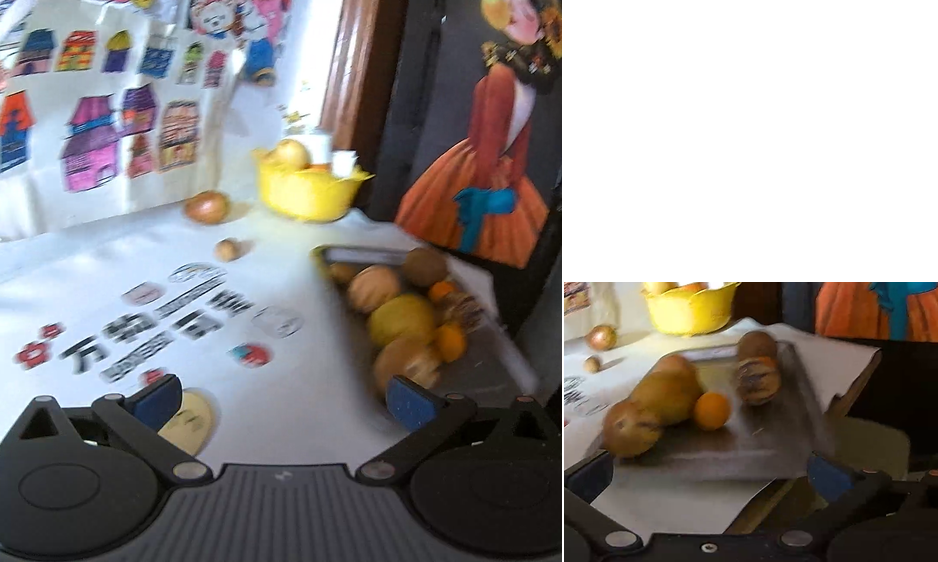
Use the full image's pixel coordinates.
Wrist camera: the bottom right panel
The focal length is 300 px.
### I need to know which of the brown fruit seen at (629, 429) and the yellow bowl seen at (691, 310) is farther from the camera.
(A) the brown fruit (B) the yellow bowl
B

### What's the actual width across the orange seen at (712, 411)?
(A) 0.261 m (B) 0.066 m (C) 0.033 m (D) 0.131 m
C

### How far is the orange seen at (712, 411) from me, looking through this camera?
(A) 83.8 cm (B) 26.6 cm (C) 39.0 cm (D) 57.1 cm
B

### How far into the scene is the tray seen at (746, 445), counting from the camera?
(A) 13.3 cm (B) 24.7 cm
B

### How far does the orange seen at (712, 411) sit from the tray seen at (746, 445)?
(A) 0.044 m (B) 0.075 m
A

